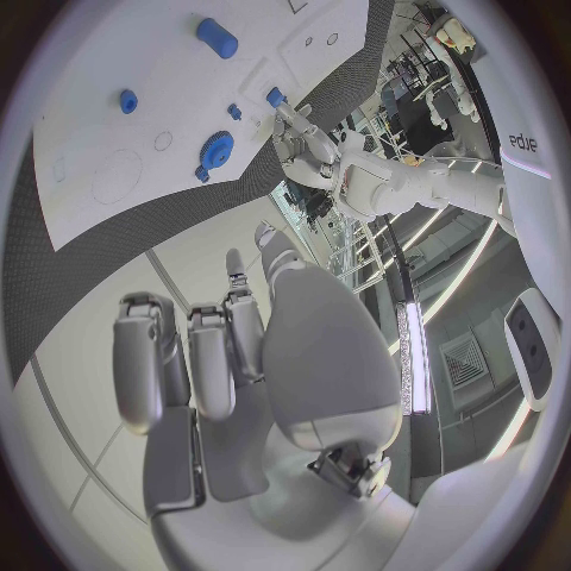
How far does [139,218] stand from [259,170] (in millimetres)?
369

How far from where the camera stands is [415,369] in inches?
17.62

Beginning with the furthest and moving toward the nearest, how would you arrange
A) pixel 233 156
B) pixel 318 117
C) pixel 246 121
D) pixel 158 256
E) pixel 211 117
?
1. pixel 158 256
2. pixel 318 117
3. pixel 233 156
4. pixel 246 121
5. pixel 211 117

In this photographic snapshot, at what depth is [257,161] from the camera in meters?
0.385

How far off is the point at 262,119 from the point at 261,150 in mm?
113

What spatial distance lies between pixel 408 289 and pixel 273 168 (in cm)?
69.4

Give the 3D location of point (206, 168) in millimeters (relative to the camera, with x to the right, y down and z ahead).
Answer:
(-123, -157, 226)

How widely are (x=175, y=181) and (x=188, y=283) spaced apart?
67.7 cm

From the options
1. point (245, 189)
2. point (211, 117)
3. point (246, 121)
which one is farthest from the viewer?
point (245, 189)

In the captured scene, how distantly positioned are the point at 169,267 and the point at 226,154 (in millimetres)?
697

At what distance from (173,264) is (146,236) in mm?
564

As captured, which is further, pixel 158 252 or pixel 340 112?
pixel 158 252

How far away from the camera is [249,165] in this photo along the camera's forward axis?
37.7 cm

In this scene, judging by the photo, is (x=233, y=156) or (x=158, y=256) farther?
(x=158, y=256)

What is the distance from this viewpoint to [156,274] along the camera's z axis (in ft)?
2.161

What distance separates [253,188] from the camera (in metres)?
0.566

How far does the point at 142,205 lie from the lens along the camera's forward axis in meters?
0.183

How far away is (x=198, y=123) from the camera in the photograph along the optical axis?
0.152 m

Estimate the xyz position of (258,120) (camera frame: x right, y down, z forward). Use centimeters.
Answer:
(-3.7, -22.9, 22.2)

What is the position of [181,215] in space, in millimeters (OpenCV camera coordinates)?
(-229, -129, 319)

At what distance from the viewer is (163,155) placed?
149mm

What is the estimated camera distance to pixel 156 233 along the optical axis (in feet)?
0.925

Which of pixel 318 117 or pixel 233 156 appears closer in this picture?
pixel 233 156
